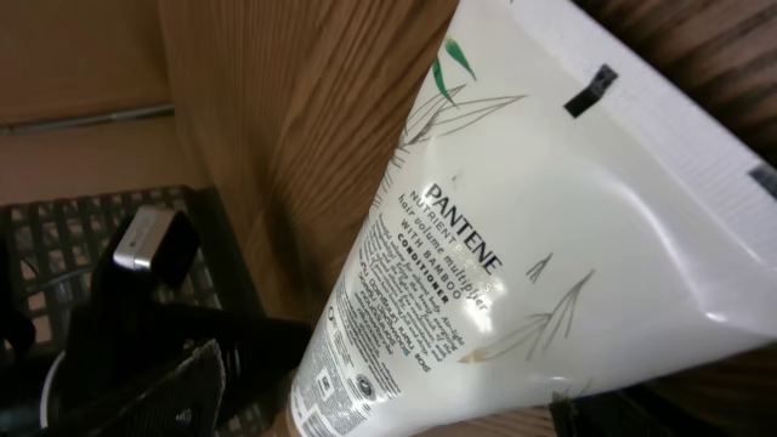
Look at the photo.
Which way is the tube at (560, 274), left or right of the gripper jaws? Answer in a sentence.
With respect to the fingers, the tube at (560, 274) is located on the right.
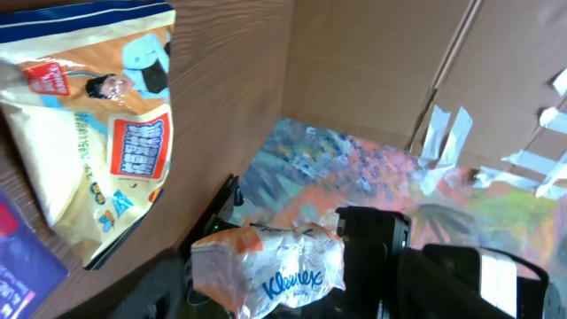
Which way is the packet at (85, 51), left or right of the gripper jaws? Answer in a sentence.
With respect to the fingers, the packet at (85, 51) is located on the left.
